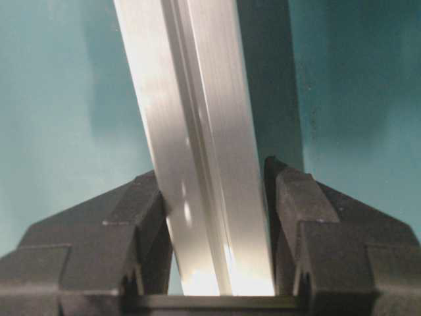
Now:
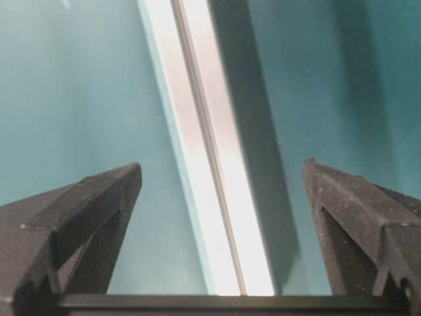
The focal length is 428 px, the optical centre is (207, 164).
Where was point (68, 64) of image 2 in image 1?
out of view
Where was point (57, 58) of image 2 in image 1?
out of view
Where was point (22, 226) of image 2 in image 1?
on the gripper
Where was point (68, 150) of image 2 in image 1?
out of view
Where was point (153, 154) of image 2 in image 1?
[86, 64]
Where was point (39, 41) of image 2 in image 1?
out of view
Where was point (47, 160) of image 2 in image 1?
out of view
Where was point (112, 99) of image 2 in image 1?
out of view
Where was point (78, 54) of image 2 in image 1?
out of view
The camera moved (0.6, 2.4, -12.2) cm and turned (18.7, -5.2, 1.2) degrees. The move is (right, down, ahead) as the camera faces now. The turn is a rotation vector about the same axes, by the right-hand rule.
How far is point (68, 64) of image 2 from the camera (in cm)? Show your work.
In image 1: out of view, so can't triangulate
Depth by eye ≈ 28.8 cm
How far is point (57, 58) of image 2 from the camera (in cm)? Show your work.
In image 1: out of view, so can't triangulate
Depth by eye ≈ 28.9 cm
